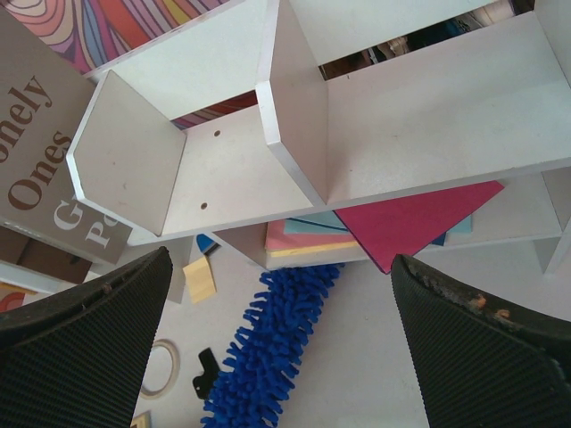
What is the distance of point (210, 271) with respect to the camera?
643 millimetres

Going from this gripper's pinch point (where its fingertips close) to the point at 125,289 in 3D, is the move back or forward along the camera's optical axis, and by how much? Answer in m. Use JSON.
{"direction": "back", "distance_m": 0.042}

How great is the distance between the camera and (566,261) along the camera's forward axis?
1.359 ft

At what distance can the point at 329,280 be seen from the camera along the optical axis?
0.45 m

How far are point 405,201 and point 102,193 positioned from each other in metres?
0.31

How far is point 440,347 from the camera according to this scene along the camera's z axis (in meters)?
0.10

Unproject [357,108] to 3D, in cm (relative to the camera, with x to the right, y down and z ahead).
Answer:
(6.7, -10.1, 32.6)

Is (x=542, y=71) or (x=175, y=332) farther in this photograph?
(x=175, y=332)

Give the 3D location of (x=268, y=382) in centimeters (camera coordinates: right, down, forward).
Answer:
(-1.8, 18.3, 38.9)

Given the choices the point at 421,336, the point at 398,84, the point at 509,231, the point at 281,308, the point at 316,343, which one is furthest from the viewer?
the point at 316,343

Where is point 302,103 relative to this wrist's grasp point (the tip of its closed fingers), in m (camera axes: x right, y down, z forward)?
(0.015, -0.106, 0.123)

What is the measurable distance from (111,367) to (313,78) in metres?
0.28

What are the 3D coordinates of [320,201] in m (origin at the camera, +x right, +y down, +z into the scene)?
(0.029, -0.014, 0.288)

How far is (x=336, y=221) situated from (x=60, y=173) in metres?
0.29

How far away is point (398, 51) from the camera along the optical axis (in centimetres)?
36.5

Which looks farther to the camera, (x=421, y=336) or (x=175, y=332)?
(x=175, y=332)

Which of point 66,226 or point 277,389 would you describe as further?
point 277,389

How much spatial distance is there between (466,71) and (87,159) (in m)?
0.33

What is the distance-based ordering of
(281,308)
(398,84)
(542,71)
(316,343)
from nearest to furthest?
(542,71)
(398,84)
(281,308)
(316,343)

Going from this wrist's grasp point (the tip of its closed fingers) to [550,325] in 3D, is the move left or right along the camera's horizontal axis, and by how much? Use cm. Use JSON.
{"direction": "right", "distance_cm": 5.9}

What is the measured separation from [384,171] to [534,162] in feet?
0.33

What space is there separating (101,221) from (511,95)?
0.39m

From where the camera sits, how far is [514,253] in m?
0.44

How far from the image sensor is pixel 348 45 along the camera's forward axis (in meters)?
0.31

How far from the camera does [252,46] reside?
1.040 ft

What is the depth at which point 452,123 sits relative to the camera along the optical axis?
0.903 feet

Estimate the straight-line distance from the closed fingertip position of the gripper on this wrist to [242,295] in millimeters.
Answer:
465
